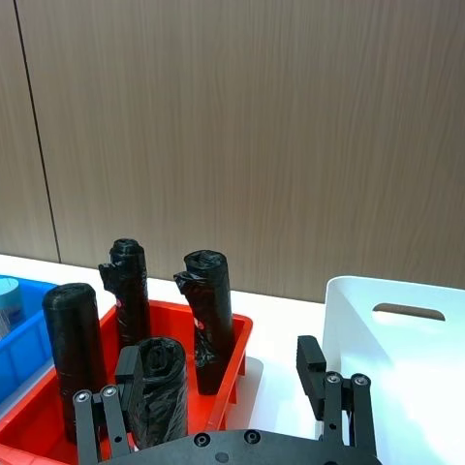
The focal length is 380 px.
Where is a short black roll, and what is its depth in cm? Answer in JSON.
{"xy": [71, 310], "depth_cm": 32.4}
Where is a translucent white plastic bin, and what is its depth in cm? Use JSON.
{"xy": [446, 377], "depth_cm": 45.1}
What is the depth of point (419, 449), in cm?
37.3
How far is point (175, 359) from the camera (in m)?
0.254
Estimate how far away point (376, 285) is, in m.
0.451
